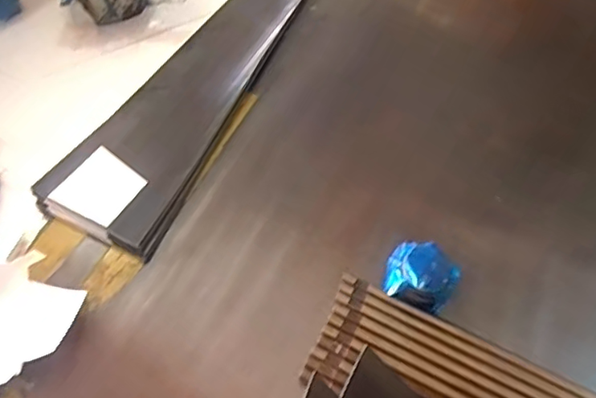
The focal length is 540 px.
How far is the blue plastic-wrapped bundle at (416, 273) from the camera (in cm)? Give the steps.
Endpoints: (387, 258), (456, 288)
Actual size ≈ 8.5 cm
Size in pixels = √((456 - 387)² + (288 - 258)²) = 75 px
Distance from the camera = focal length × actual size / size in pixels = 540 × 8.5 / 75 = 61.2 cm
